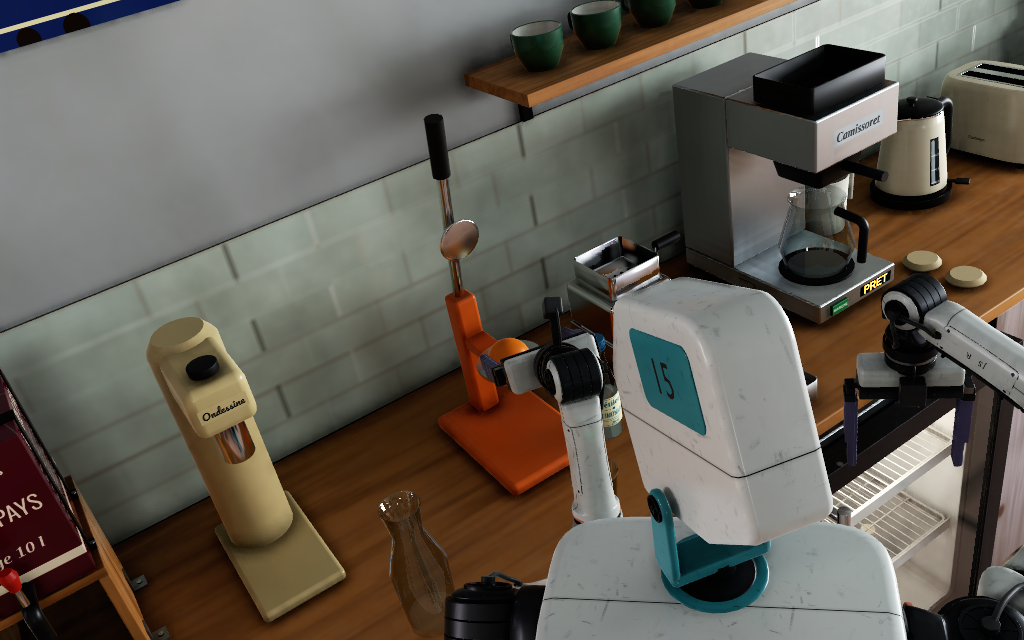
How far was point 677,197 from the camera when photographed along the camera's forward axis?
6.854 feet

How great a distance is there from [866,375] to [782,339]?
648 millimetres

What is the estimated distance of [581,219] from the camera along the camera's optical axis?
6.423ft

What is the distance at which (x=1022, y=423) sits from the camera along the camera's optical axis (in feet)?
6.740

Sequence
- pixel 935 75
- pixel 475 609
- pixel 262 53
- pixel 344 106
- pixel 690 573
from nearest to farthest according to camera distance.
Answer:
pixel 690 573 → pixel 475 609 → pixel 262 53 → pixel 344 106 → pixel 935 75

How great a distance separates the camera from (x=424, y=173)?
5.607 ft

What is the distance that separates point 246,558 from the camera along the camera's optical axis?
1526 mm

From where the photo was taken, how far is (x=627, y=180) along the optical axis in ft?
6.523

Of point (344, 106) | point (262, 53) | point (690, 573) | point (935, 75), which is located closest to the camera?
point (690, 573)

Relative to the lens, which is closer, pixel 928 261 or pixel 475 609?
pixel 475 609

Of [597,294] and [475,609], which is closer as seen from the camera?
[475,609]

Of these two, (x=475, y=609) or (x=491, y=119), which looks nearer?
(x=475, y=609)

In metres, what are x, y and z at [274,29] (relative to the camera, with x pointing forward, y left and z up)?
(1.470, 0.376, 0.460)

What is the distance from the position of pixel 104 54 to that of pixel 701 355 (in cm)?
108.8

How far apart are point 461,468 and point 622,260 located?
51.1 cm

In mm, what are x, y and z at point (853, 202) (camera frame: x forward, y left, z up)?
(2220, -817, 281)

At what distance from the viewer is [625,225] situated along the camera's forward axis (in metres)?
2.033

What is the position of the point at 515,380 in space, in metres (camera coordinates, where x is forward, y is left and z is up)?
(1.265, -0.005, -0.082)

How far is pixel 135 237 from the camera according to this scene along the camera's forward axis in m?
1.472

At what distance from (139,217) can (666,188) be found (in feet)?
3.650

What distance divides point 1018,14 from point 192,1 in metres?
2.227

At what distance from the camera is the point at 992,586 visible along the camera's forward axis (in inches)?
34.65

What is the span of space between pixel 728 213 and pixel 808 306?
249mm
